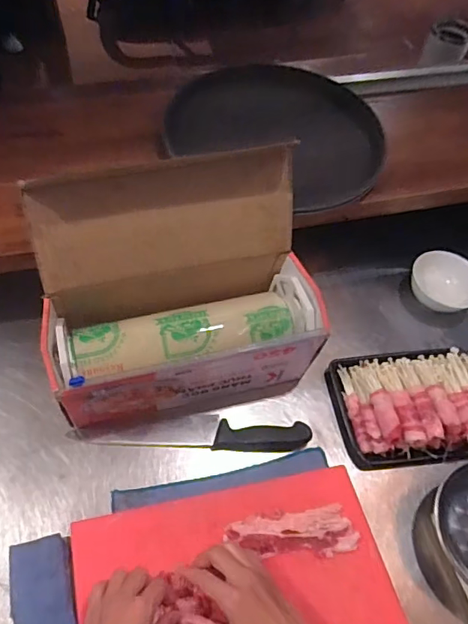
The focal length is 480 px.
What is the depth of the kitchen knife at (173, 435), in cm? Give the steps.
Edges: (68, 431), (310, 442)
Physical span across the view ~ 34.8 cm
Span in the image = sqrt((310 - 68)**2 + (442 - 431)**2) = 242 px
Depth = focal length * physical span / span in the image = 480 * 34.8 / 242 = 69.0 cm
